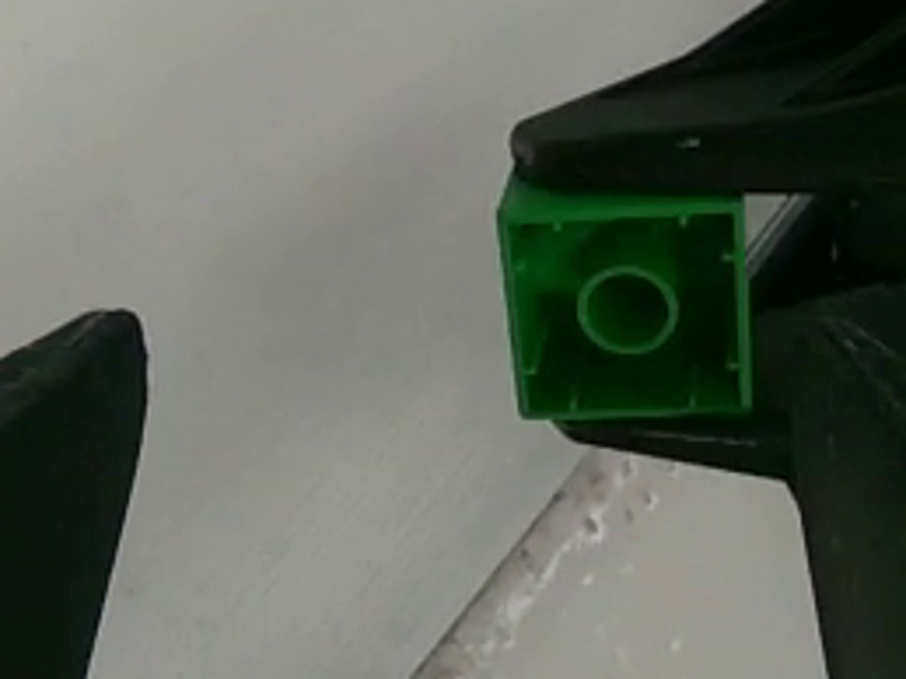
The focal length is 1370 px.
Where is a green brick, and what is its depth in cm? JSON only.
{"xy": [627, 288], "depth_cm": 18.0}
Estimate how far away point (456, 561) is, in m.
0.48
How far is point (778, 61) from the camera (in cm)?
18.7
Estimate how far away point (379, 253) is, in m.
0.46
